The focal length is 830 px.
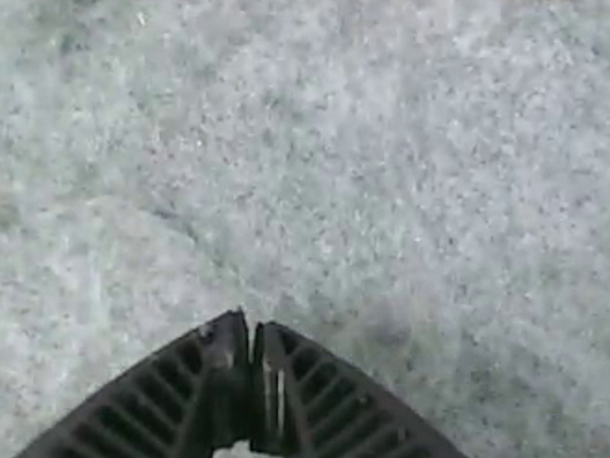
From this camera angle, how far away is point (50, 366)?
14.7 cm

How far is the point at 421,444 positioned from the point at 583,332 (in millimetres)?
69

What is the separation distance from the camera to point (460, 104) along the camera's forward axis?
0.165 meters

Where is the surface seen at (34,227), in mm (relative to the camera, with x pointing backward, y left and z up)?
(-153, 49, 0)

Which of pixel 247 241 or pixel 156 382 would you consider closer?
pixel 156 382

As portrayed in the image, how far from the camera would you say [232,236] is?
15.6cm

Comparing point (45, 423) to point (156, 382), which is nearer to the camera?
point (156, 382)

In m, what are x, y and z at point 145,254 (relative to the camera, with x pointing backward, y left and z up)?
(-0.153, 0.029, -0.005)

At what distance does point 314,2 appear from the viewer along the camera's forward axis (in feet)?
0.553

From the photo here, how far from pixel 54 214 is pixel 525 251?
0.290ft

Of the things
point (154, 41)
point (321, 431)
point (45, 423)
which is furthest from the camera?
point (154, 41)

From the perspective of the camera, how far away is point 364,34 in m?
0.168

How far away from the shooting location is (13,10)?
0.537 feet

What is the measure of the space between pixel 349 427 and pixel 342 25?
3.62 inches

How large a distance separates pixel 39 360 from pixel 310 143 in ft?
0.207

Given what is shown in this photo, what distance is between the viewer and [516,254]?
158 millimetres

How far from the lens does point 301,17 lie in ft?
0.550

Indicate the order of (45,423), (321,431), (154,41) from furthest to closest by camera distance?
(154,41)
(45,423)
(321,431)

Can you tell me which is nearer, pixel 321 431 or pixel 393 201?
pixel 321 431

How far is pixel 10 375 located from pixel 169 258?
34 millimetres

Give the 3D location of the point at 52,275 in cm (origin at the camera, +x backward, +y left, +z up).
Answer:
(-15.1, 4.5, -0.8)

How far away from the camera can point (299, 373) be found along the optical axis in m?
0.120

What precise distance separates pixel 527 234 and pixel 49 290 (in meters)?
0.089
